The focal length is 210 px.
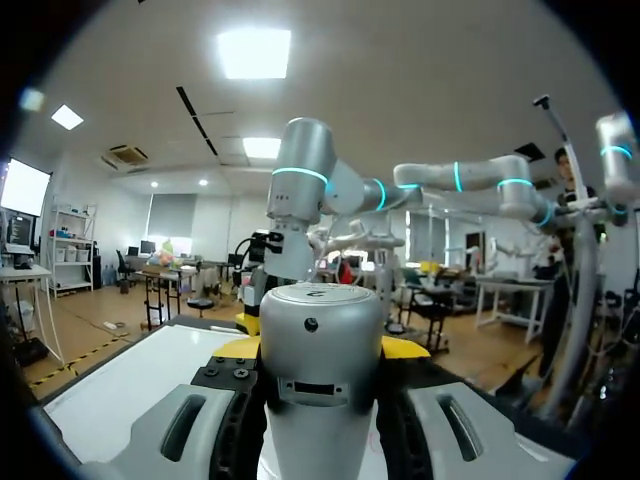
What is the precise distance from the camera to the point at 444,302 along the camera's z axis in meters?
2.20

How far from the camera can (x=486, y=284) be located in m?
2.66

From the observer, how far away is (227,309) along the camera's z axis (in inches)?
125.37

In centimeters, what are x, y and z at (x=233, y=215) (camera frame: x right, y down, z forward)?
(-205.8, -72.4, 443.5)

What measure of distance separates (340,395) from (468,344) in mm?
2827

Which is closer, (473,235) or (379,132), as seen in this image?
(379,132)

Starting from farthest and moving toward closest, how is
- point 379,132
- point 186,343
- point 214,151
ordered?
point 214,151
point 379,132
point 186,343

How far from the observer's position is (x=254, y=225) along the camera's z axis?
4.55 metres

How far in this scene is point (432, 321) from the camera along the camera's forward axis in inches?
79.62

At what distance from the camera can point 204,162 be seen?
3.27 metres

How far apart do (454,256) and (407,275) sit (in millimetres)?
2998

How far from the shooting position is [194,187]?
13.386 ft

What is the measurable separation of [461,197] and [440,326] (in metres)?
3.47

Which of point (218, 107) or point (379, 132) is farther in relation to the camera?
point (379, 132)

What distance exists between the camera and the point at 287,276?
33.4cm

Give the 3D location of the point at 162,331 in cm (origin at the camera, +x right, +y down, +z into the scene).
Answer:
(-41.4, 21.4, 39.1)

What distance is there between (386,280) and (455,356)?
1.18 meters
